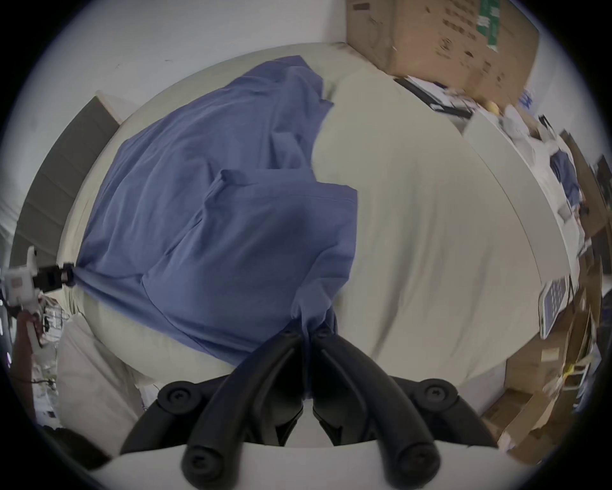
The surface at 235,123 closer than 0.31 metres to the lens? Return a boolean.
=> true
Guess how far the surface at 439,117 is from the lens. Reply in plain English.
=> The surface at 439,117 sits about 0.208 metres away.
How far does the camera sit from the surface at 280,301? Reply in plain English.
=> That's 0.142 metres.
